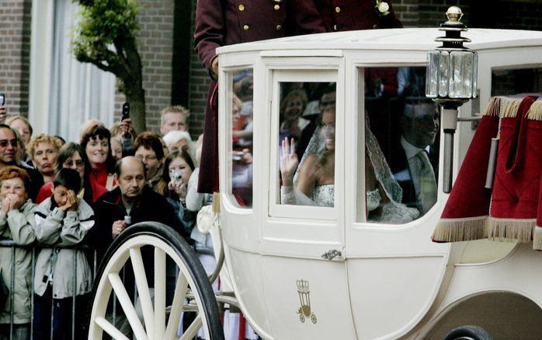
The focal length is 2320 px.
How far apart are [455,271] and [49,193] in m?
7.37

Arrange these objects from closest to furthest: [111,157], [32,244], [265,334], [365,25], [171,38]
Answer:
[265,334], [365,25], [32,244], [111,157], [171,38]

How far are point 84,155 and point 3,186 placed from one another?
1508 mm

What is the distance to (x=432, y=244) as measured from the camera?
26.0 ft

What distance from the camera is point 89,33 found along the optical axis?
2161 centimetres

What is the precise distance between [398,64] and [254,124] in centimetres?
104

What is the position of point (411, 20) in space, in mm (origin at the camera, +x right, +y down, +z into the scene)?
(1277, -1358, 21109)

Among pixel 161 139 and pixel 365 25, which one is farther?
pixel 161 139

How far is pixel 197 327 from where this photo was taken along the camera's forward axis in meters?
10.1

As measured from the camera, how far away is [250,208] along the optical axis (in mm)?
9266

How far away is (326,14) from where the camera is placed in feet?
35.4

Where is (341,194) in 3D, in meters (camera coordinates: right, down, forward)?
(0.25, 0.09, 8.37)

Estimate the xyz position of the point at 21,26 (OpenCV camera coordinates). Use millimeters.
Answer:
(-2718, -1564, 25219)

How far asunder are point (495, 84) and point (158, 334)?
2453 mm

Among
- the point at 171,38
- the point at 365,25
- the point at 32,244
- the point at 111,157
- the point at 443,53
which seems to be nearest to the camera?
the point at 443,53

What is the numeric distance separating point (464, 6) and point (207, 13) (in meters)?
10.9

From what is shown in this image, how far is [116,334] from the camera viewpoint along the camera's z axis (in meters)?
10.4

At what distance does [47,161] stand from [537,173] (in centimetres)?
941

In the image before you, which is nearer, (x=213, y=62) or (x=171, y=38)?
(x=213, y=62)

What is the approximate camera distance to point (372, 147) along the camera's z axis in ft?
27.7

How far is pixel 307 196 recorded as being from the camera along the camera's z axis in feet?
28.9

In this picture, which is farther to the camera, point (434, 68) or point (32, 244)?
point (32, 244)

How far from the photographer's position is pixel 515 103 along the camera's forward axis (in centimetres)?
725
